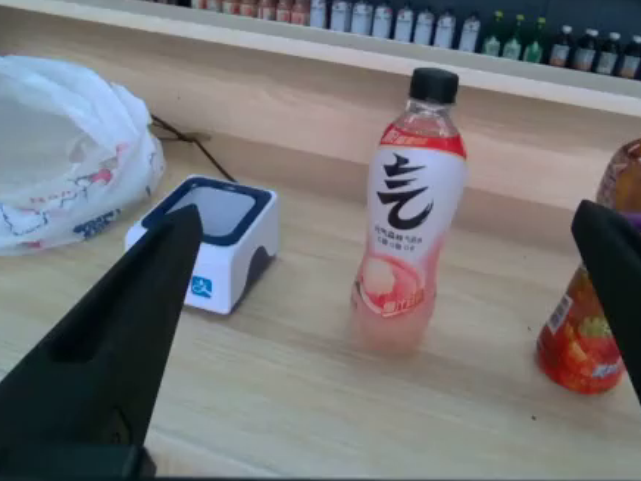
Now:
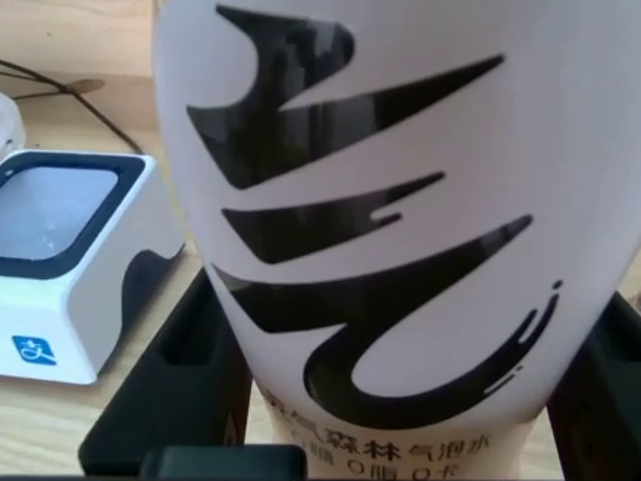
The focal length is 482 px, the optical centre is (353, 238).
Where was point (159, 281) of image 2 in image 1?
[263, 268]
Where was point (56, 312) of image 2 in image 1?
[226, 265]
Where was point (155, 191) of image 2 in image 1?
[274, 213]
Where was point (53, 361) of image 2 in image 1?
[210, 295]
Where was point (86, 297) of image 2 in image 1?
[238, 262]
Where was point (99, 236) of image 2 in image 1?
[247, 229]
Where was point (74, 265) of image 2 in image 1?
[235, 241]
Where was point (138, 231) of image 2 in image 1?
[262, 234]
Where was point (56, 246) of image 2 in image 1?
[222, 231]
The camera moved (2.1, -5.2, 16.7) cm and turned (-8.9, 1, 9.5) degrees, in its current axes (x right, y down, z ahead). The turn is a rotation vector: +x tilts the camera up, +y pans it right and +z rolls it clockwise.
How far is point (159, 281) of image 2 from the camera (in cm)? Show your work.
In image 1: (263, 268)
Lens distortion: small
Without the rotation = (263, 268) rotated by (8.9, -1, -9.5) degrees = (254, 209)
Parallax in x = 254 - 159 = 95 px
Pixels from centre = 254 - 353 = -99 px
Depth = (focal length × move right - pixels from centre × move ahead) / parallax = (482 × 2.1 - (-99) × 16.7) / 95 = (1012.2 - (-1653.3)) / 95 = 2665.5 / 95 = 28.1 cm
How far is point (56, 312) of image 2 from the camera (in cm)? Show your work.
In image 1: (226, 265)
Lens distortion: small
Without the rotation = (226, 265) rotated by (8.9, -1, -9.5) degrees = (217, 212)
Parallax in x = 217 - 56 = 161 px
Pixels from centre = 217 - 353 = -136 px
Depth = (focal length × move right - pixels from centre × move ahead) / parallax = (482 × 2.1 - (-136) × 16.7) / 161 = (1012.2 - (-2271.2)) / 161 = 3283.4 / 161 = 20.4 cm
